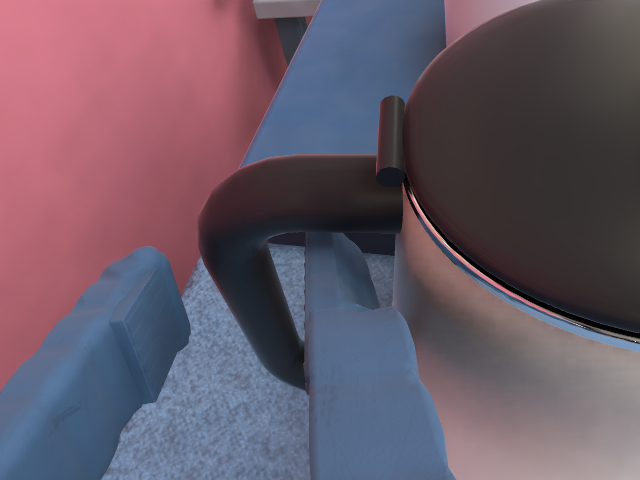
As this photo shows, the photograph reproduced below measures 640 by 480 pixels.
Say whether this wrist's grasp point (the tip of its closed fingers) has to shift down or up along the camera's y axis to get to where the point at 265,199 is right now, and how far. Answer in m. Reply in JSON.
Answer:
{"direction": "up", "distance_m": 0.019}

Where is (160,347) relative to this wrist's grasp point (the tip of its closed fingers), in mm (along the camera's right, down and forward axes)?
(-49, 27, -27)

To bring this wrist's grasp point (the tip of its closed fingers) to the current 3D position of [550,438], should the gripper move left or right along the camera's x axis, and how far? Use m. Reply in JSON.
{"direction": "right", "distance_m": 0.062}

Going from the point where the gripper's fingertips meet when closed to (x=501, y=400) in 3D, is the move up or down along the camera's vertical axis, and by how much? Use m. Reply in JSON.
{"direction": "down", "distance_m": 0.034}

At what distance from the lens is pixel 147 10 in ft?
2.050

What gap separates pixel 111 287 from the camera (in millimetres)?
162

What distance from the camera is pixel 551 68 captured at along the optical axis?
5.06 inches

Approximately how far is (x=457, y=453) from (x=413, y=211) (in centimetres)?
9.6

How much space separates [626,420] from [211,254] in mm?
123

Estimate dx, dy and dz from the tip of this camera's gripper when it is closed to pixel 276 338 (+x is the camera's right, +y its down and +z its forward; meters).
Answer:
(-0.015, 0.034, 0.025)

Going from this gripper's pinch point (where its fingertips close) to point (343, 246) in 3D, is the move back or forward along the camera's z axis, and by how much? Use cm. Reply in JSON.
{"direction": "back", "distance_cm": 2.4}

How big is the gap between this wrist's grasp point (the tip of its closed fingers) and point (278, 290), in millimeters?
20

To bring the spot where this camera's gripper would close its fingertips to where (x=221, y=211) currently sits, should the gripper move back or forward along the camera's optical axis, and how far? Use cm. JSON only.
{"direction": "back", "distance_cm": 3.7}

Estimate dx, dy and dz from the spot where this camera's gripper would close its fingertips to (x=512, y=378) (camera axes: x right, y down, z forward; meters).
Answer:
(0.050, 0.026, -0.070)

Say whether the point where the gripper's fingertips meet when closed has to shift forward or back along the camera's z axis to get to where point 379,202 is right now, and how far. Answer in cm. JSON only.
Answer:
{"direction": "back", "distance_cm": 5.0}

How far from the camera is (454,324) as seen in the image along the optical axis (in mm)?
131

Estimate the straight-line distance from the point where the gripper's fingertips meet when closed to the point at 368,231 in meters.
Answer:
0.047

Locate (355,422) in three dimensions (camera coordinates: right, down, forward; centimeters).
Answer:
(0.6, 3.0, 8.6)

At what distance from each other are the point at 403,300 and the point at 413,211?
4.2 cm

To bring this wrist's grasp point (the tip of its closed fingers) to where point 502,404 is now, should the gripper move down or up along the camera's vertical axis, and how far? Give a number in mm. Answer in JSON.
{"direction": "down", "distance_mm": 35}
